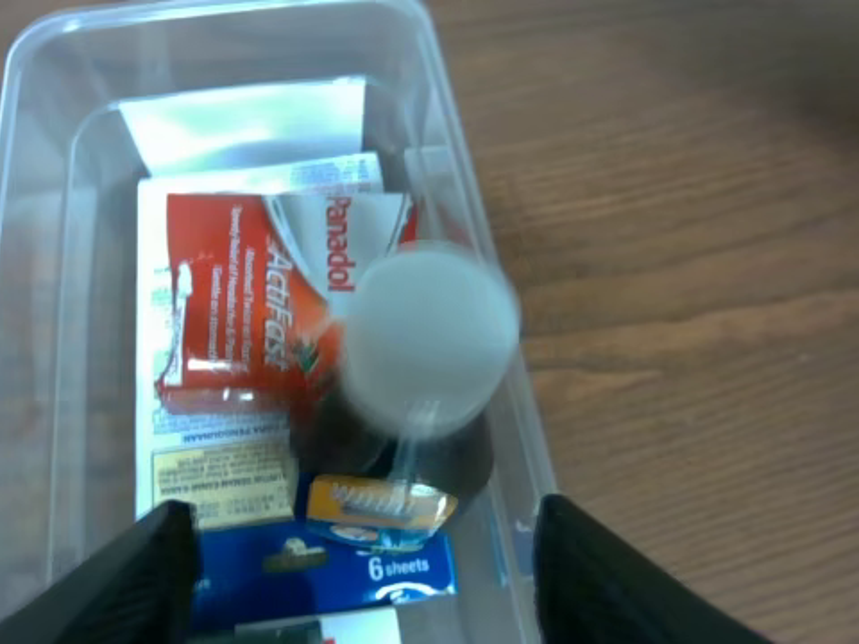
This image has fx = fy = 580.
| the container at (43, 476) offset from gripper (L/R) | Left: 3 inches. |
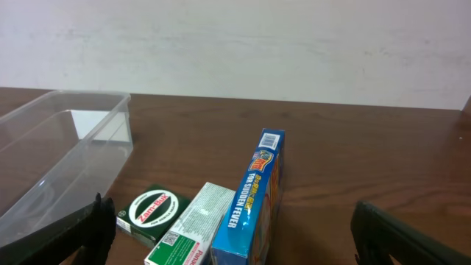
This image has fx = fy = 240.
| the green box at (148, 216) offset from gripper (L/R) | Left: 4 inches. |
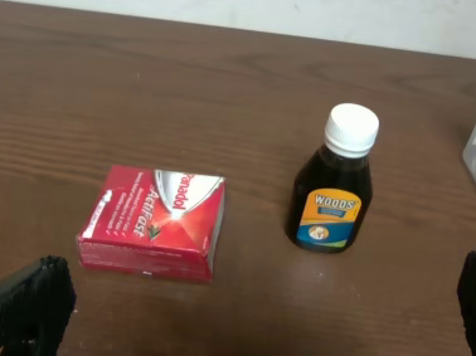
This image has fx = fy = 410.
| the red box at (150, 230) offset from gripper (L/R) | Left: 3 inches. |
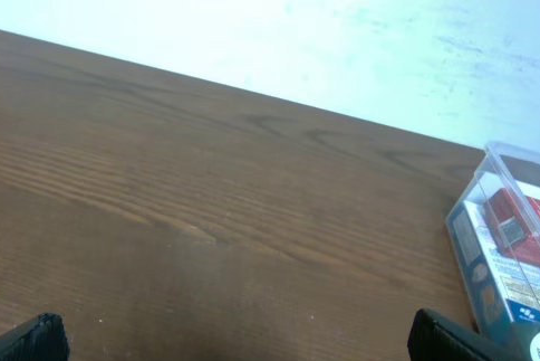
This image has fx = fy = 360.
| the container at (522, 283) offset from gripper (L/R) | Right: 10 inches. |
